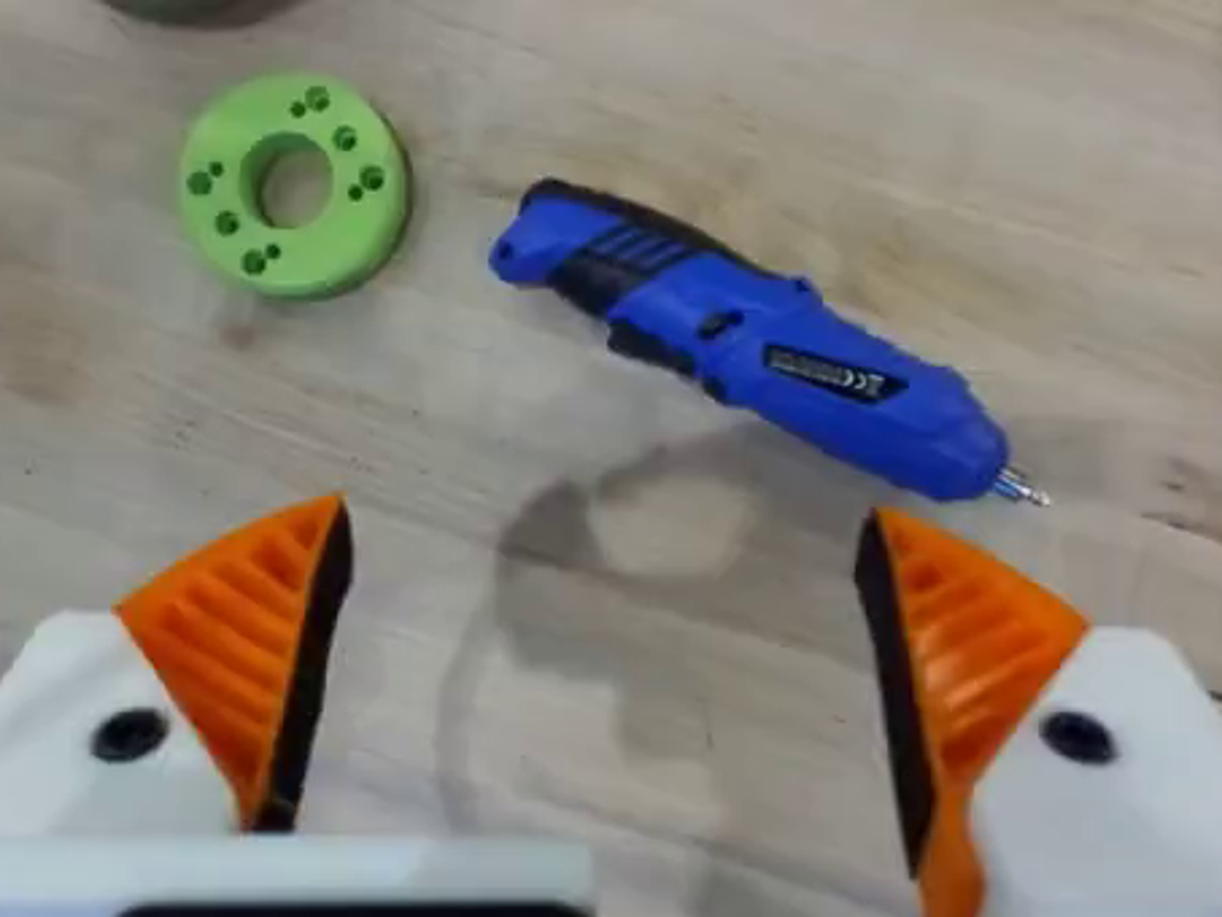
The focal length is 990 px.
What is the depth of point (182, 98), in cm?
41.1
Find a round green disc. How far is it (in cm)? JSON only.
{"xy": [279, 111], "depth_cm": 38.7}
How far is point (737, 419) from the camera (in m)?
0.395
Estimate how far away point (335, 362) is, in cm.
40.6
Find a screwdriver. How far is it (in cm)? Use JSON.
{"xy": [721, 322], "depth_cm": 35.7}
